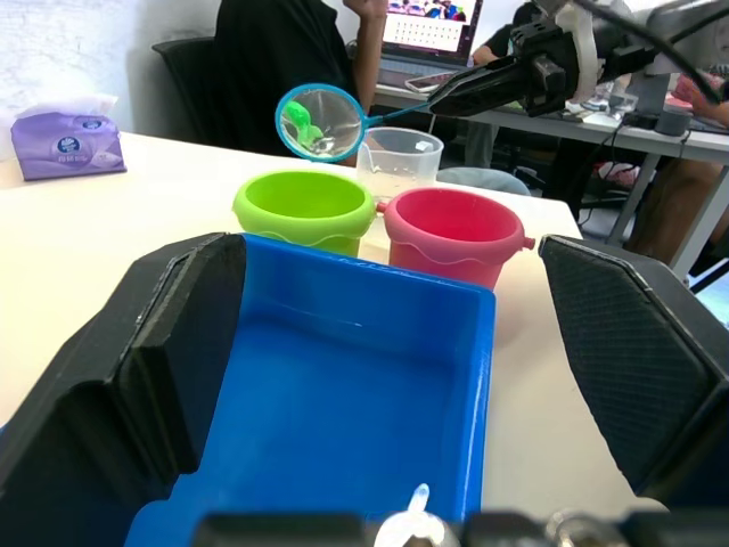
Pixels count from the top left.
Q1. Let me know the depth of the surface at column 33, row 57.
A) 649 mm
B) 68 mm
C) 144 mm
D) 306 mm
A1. A) 649 mm

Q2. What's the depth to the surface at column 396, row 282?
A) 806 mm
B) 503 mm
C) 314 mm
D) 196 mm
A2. C) 314 mm

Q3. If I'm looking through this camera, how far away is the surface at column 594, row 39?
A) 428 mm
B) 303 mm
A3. B) 303 mm

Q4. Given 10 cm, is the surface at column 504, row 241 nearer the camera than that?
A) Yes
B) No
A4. B) No

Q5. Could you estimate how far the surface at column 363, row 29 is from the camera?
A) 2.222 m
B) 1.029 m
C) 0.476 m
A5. B) 1.029 m

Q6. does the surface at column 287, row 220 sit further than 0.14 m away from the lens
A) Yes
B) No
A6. A) Yes

